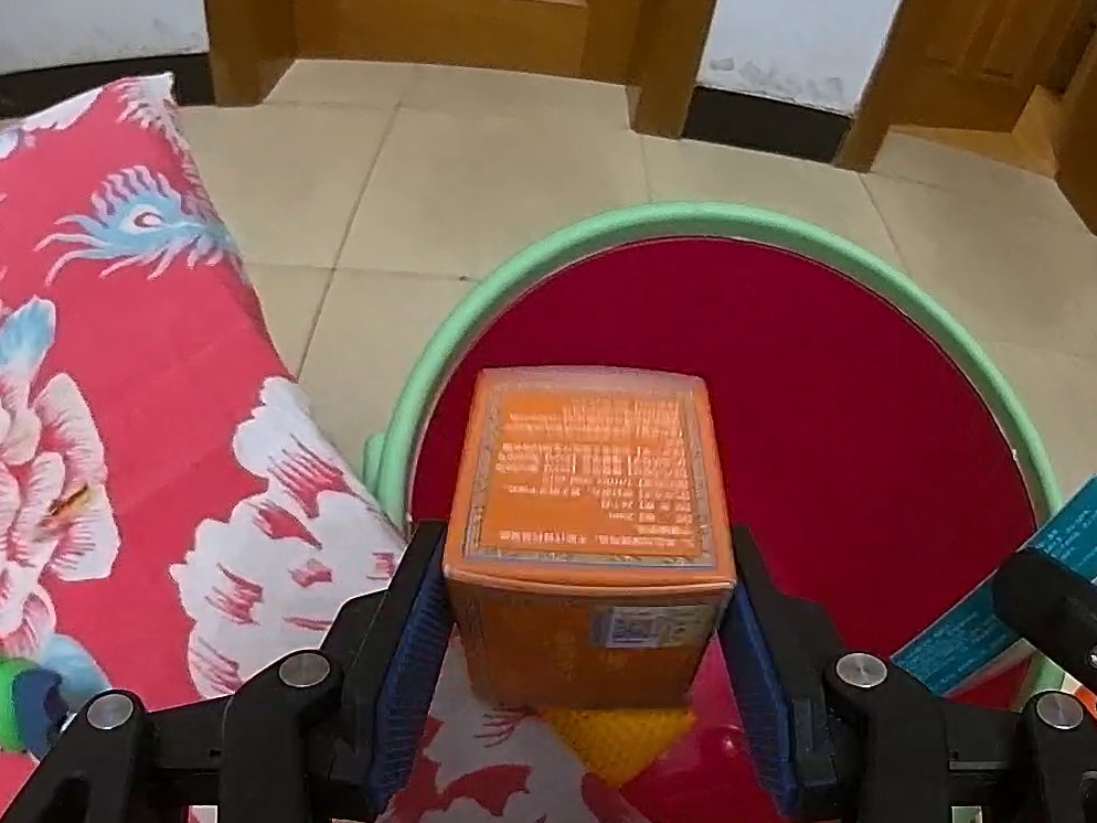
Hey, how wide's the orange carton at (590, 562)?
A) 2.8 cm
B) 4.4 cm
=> B)
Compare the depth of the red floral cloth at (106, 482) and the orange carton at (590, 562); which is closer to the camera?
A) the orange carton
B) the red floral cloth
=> A)
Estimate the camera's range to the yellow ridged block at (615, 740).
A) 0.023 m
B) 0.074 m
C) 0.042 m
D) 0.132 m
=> D)
